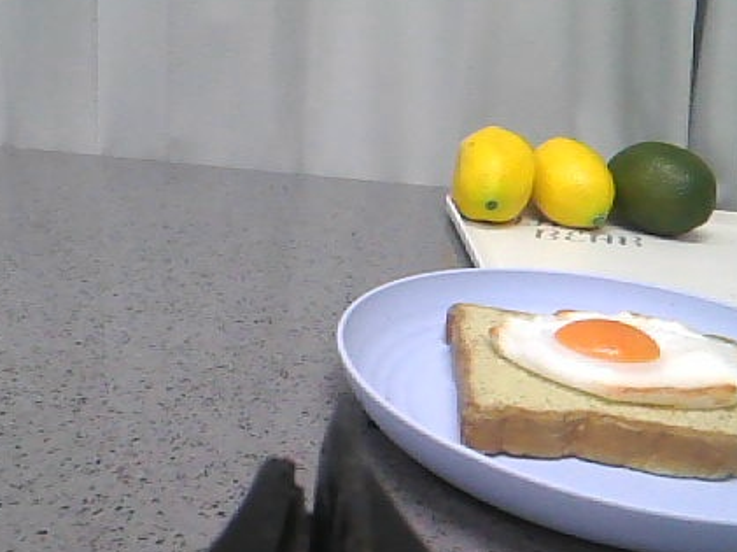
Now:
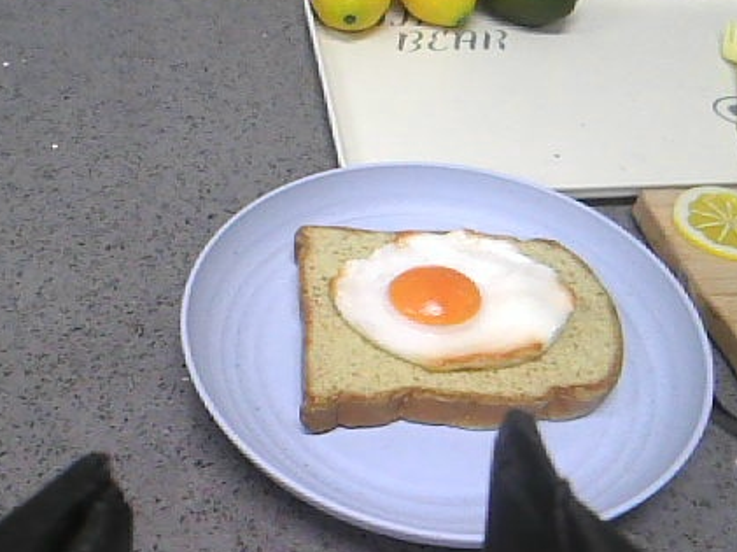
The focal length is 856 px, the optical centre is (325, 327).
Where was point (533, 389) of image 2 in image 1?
[730, 430]
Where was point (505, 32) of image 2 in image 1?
[639, 237]
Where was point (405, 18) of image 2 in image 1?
[541, 221]
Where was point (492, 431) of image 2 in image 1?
[683, 479]
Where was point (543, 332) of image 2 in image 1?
[736, 378]
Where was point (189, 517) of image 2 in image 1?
hidden
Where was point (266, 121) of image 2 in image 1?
[411, 266]
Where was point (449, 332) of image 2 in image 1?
[627, 368]
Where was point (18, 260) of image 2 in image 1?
[169, 319]
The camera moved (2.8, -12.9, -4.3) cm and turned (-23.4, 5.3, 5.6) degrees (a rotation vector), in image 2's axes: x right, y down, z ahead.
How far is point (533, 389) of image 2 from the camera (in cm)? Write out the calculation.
In image 1: (730, 430)
Lens distortion: small
Corrected for the turn = (730, 430) rotated by (23.4, -5.3, -5.6) degrees = (642, 39)
Shift in y = 39 - 389 = -350 px
Pixels from centre = 39 - 327 = -288 px
Depth = (focal length * move down - pixels from centre * move ahead) / shift = (856 * (-12.9) - (-288) * (-4.3)) / (-350) = (-11042.4 - 1238.4) / (-350) = -12280.8 / (-350) = 35.1 cm
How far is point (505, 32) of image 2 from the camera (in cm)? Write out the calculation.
In image 1: (639, 237)
Lens distortion: small
Corrected for the turn = (639, 237) rotated by (23.4, -5.3, -5.6) degrees = (560, -178)
Shift in y = -178 - 32 = -210 px
Pixels from centre = -178 - 327 = -505 px
Depth = (focal length * move down - pixels from centre * move ahead) / shift = (856 * (-12.9) - (-505) * (-4.3)) / (-210) = (-11042.4 - 2171.5) / (-210) = -13213.9 / (-210) = 62.9 cm
